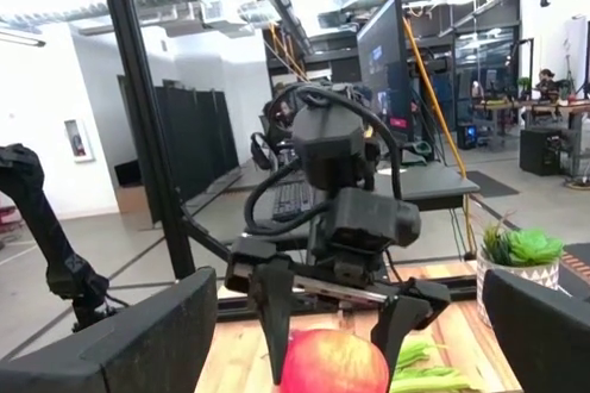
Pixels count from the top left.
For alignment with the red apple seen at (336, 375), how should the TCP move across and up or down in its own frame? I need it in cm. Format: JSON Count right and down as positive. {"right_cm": -0.1, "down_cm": 11.8}
